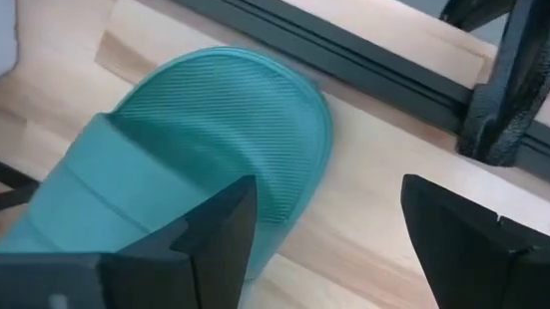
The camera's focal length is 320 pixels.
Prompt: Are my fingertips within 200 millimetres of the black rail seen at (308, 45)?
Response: Yes.

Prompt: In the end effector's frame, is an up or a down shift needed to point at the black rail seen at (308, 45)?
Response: Up.

